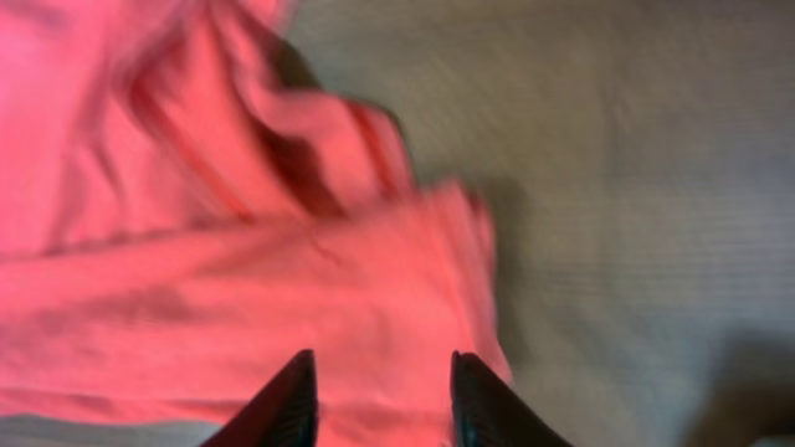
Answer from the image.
### Forward gap along the gripper's pointing direction between gripper tips and the red fabric @ (x=227, y=240), in mm? A rough figure will do. Say it as you would aloud.
Ninety-two millimetres

### Tell me the sideways distance I'd have to cover to line up with the red fabric @ (x=227, y=240). In mm, please. A rough figure will do. Say it as you would aloud.
Left seventy-seven millimetres

